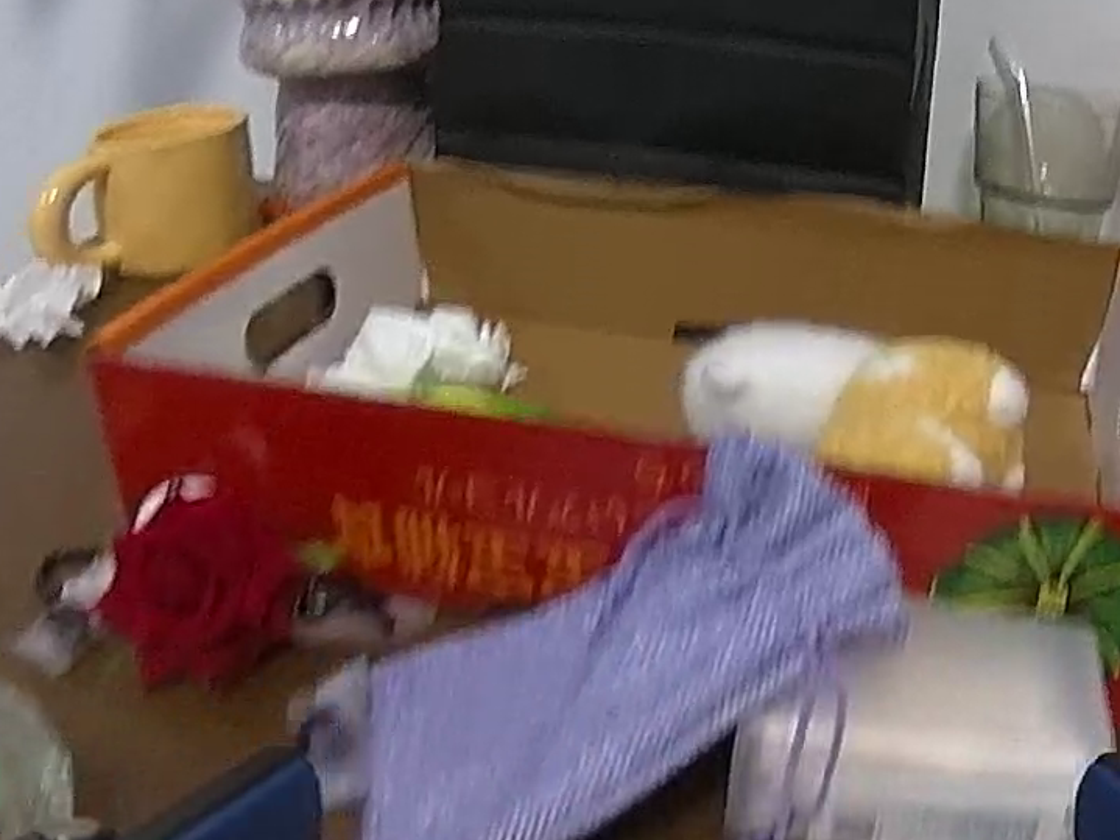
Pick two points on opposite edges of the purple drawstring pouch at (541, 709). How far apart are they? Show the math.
Real size ≈ 13.5 cm
Endpoints: (362, 825), (857, 507)
Size in the image = √((857 − 362)² + (825 − 507)²) = 588 px
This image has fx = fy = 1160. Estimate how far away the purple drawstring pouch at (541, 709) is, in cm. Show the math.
Depth = focal length × real size ÷ size in the image = 1160 × 13.5 ÷ 588 = 26.6 cm
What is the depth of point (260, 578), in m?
0.300
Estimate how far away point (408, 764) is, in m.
0.267
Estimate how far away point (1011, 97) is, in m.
0.585
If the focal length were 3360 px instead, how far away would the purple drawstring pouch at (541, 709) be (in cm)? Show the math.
Depth = focal length × real size ÷ size in the image = 3360 × 13.5 ÷ 588 = 77.1 cm
